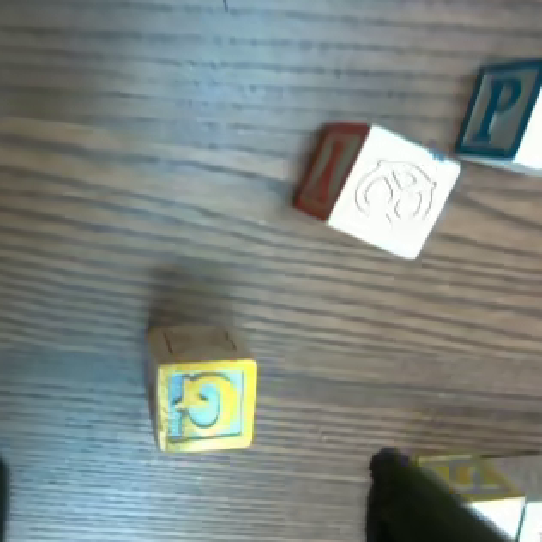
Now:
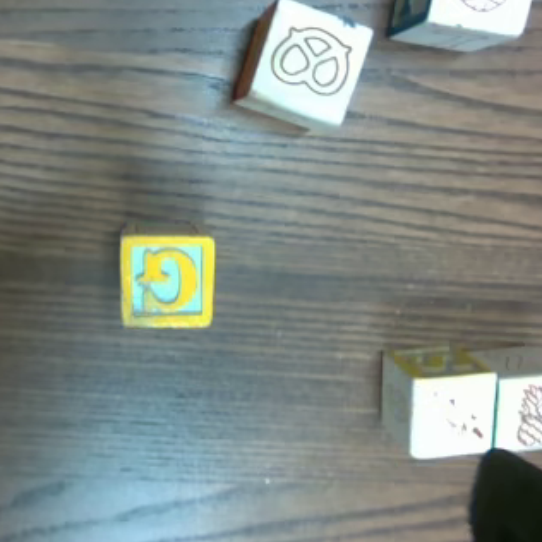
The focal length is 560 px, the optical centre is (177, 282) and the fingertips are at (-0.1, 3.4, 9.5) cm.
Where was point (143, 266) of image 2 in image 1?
[181, 392]
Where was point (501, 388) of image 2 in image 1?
[527, 511]
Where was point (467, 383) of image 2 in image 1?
[496, 505]
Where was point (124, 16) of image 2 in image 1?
[187, 107]
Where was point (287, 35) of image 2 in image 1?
[375, 166]
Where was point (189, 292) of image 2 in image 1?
[228, 416]
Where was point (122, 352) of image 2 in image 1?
[146, 450]
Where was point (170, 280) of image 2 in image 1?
[209, 405]
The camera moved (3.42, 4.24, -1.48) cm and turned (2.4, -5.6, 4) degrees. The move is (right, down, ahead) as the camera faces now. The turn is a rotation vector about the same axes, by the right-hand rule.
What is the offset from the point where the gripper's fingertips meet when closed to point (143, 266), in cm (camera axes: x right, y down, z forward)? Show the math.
Same point in image 1: (181, 392)
Lens distortion: small
Corrected for the turn = (181, 392) rotated by (-2.4, 5.6, -4) degrees = (245, 415)
Shift in y = 415 - 266 = 149 px
Pixels from centre = 415 - 282 = 133 px
Depth = (focal length · move down - pixels from centre · move ahead) / shift = (560 · 4.24 - 133 · (-1.48)) / 149 = (2374.4 - (-196.84)) / 149 = 2571.24 / 149 = 17.3 cm
Right of the camera = (x - centre x) · depth / focal length = (143 - 177) · 17.3 / 560 = -1.1 cm
Down from the camera = (y - centre y) · depth / focal length = (266 - 282) · 17.3 / 560 = -0.5 cm
Offset = (right, down, depth) - fingertips = (-1.1, -0.5, 17.3) - (-0.1, 3.4, 9.5) = (-1.0, -3.9, 7.8) cm
Between the fingers? no
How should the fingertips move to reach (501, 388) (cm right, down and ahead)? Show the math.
Same point in image 1: (527, 511)
Lens distortion: small
Corrected for the turn = (527, 511) rotated by (-2.4, 5.6, -4) degrees = (634, 527)
Shift in y = 527 - 388 = 139 px
Pixels from centre = 527 - 282 = 245 px
Depth = (focal length · move down - pixels from centre · move ahead) / shift = (560 · 4.24 - 245 · (-1.48)) / 139 = (2374.4 - (-362.6)) / 139 = 2737 / 139 = 19.7 cm
Right of the camera ≈ 11.6 cm
Down from the camera ≈ 3.8 cm
Offset = (right, down, depth) - fingertips = (11.6, 3.8, 19.7) - (-0.1, 3.4, 9.5) = (11.7, 0.4, 10.2) cm
Between the fingers? no
